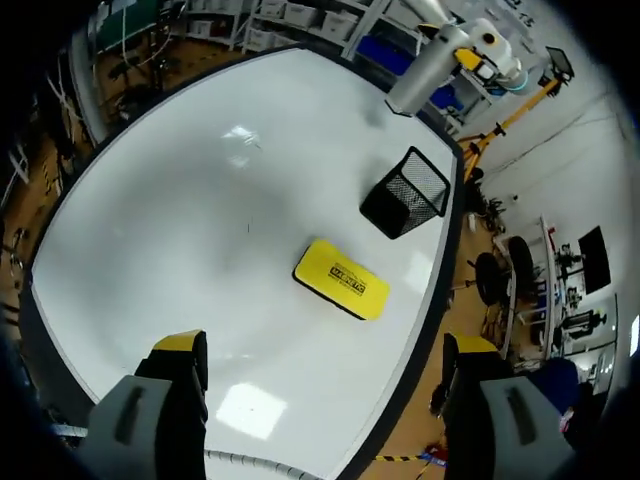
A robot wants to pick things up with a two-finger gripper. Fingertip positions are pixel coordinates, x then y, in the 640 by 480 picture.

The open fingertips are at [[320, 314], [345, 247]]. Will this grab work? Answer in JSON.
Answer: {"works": true}

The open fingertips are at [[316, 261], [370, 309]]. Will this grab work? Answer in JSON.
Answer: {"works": false, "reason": "too_narrow"}

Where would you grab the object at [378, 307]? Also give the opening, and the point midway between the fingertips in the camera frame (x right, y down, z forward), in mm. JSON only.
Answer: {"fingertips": [[330, 321], [356, 254]], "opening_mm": 90, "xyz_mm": [23, 49, 246]}

